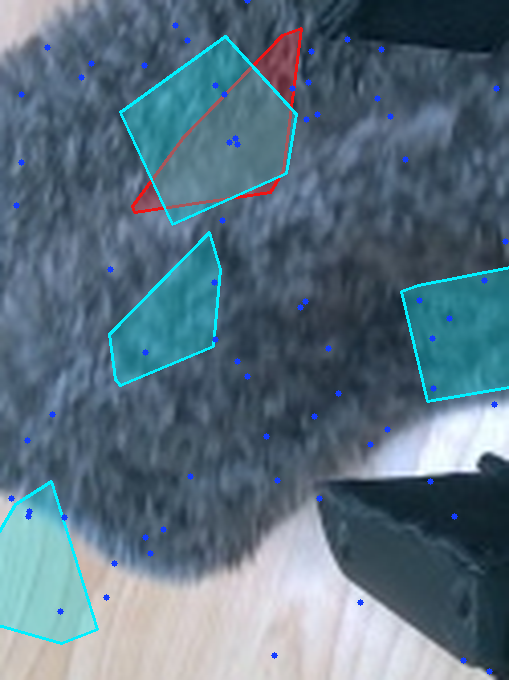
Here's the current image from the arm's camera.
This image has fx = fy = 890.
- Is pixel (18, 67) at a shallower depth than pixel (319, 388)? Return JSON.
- {"value": false}
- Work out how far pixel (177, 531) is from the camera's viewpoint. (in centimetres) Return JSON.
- {"value_cm": 17}
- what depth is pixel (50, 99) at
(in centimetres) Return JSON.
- {"value_cm": 17}
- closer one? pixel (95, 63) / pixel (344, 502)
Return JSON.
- {"value": "pixel (344, 502)"}
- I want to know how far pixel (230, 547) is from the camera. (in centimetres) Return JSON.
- {"value_cm": 17}
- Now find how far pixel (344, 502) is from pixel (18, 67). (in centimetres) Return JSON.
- {"value_cm": 13}
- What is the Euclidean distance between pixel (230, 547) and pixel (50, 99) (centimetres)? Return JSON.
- {"value_cm": 9}
